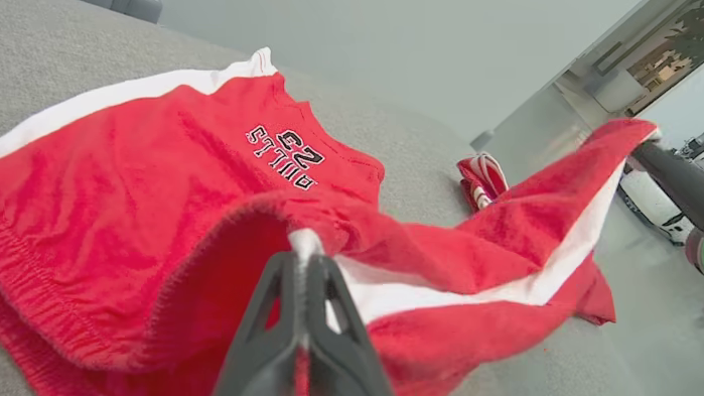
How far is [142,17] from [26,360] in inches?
23.59

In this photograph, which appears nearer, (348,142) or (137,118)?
(137,118)

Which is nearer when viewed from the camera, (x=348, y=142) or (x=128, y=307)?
(x=128, y=307)

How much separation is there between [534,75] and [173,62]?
1026 mm

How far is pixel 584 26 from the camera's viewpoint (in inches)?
44.13

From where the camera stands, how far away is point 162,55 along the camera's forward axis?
0.33 m

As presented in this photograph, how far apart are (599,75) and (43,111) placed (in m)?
4.89

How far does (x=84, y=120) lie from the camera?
216 millimetres

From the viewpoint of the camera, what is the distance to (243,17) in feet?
2.40

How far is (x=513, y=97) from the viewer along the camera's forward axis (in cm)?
122.7

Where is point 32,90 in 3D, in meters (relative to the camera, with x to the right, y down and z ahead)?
(-0.158, -0.055, 0.228)

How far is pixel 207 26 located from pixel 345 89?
0.31m

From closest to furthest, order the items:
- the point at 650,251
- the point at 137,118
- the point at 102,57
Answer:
the point at 137,118, the point at 102,57, the point at 650,251

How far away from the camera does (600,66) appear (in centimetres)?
448.0

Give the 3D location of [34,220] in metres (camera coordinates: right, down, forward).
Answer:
(-0.115, 0.007, 0.165)

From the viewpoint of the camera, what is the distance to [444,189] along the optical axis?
496mm

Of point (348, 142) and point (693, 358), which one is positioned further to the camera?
point (693, 358)

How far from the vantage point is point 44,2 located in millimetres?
296

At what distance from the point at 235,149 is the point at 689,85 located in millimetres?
4333

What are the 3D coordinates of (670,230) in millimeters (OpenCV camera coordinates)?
(1877, 200, 3117)

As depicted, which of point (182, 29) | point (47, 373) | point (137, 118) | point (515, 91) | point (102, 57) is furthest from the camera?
point (515, 91)

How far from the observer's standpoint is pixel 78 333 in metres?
0.15

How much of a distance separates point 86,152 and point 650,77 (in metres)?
4.72
